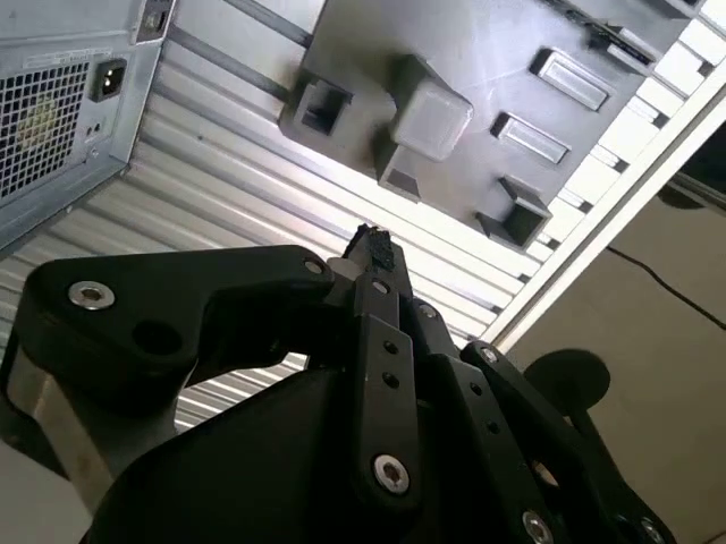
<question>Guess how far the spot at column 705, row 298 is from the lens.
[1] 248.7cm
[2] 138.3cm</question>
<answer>[2]</answer>
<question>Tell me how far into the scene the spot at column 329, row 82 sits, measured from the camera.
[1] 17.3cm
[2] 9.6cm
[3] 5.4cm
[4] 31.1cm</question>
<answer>[4]</answer>
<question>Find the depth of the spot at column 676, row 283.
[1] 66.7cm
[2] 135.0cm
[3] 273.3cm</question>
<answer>[2]</answer>
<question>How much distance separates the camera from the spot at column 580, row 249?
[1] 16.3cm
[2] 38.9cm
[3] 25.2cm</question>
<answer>[2]</answer>
